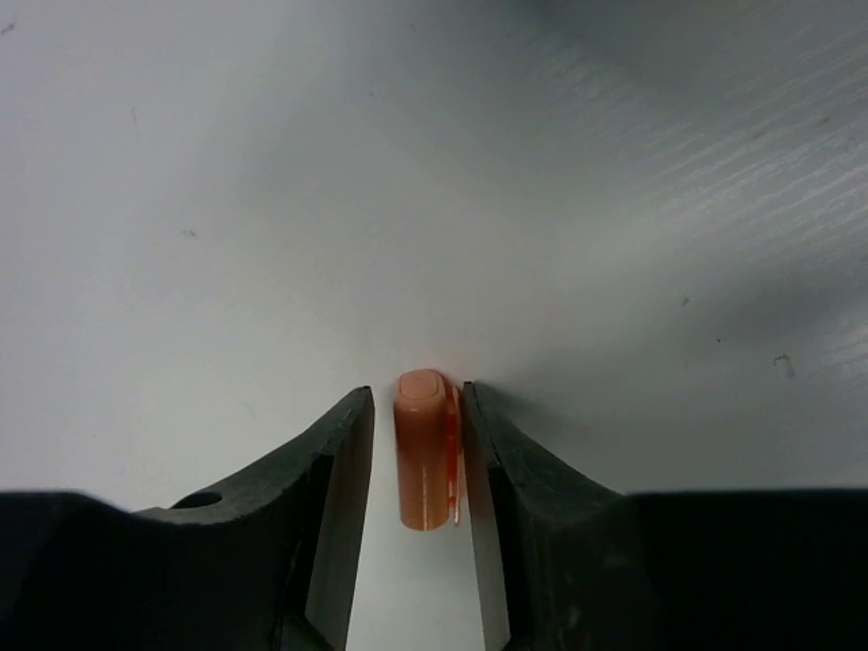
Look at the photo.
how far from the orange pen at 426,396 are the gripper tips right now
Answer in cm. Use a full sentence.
The gap from the gripper tips to the orange pen at 426,396 is around 0.5 centimetres.

